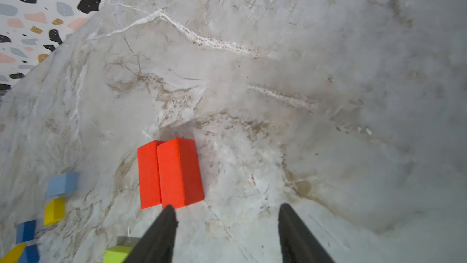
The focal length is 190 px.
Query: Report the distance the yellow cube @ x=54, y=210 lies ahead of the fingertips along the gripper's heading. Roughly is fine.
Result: Close to 14 cm.
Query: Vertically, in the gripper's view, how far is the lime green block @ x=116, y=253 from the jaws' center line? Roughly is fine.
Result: Shift 15 cm down to line up.
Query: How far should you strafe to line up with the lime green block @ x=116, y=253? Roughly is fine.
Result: 13 cm to the left, roughly.
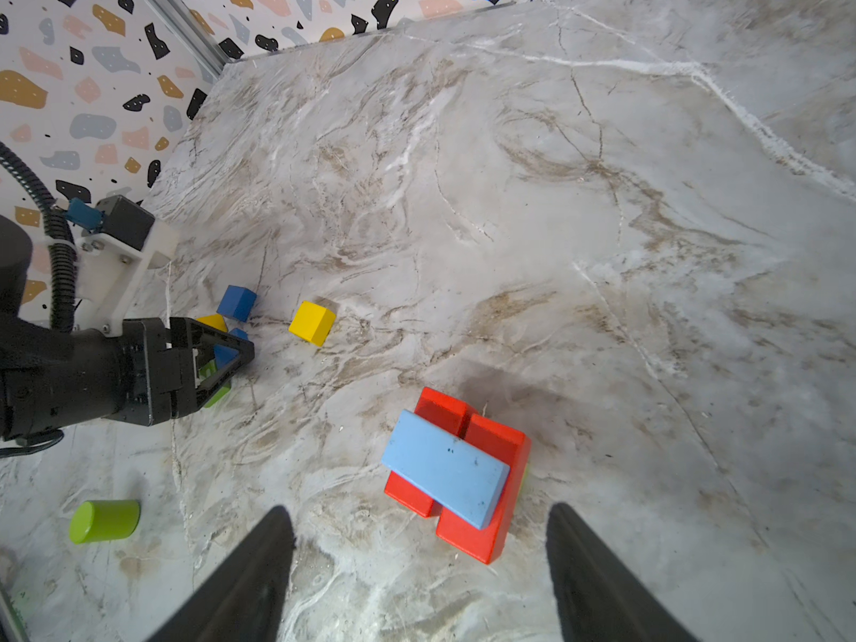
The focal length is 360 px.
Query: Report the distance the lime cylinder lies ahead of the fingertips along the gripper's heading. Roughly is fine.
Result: Close to 14 cm.
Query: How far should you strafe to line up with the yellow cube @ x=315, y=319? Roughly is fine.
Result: 9 cm to the left, roughly.
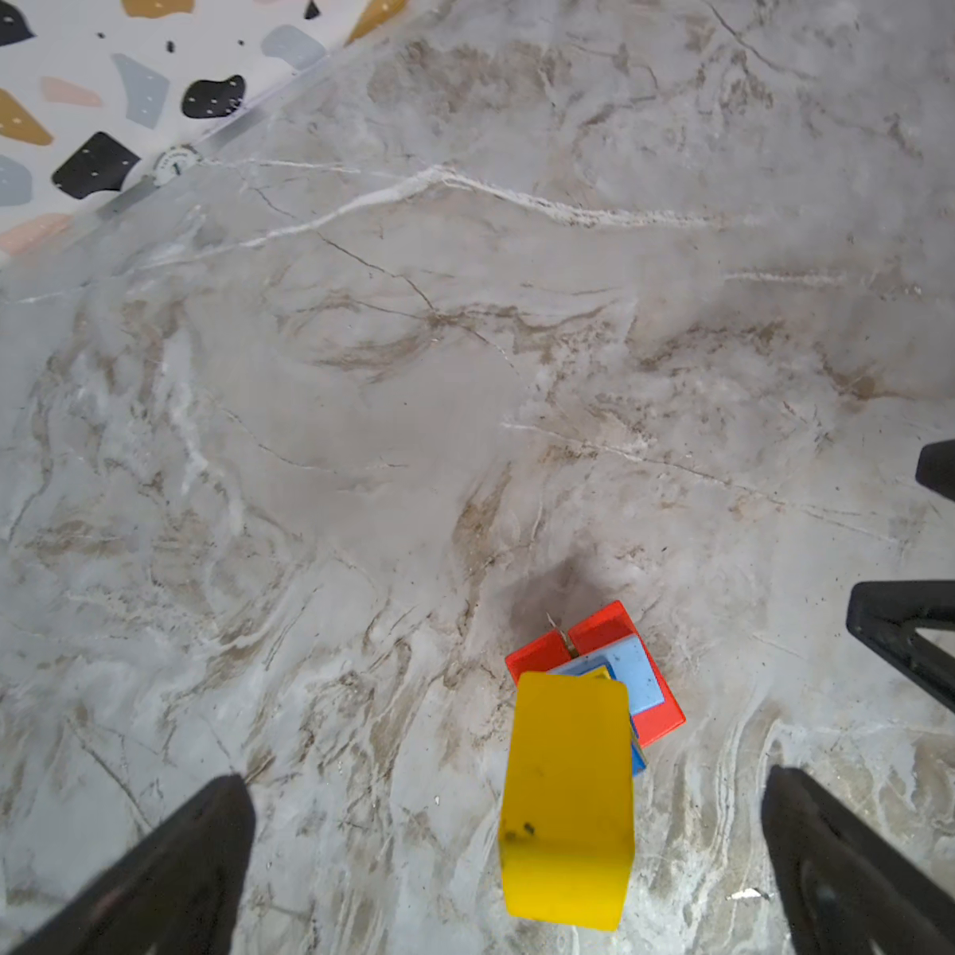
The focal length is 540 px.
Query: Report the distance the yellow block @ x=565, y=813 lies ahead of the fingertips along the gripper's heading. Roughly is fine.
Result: Close to 2 cm.
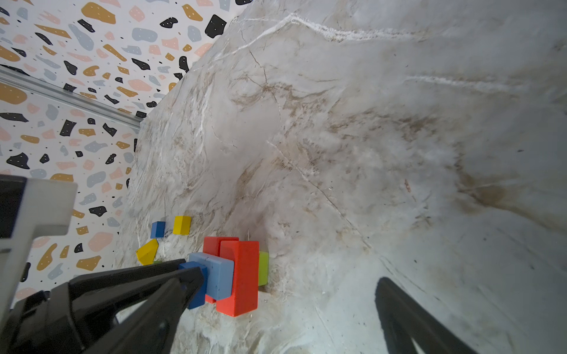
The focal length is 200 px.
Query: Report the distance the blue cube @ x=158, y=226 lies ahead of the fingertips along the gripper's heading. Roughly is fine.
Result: Close to 26 cm.
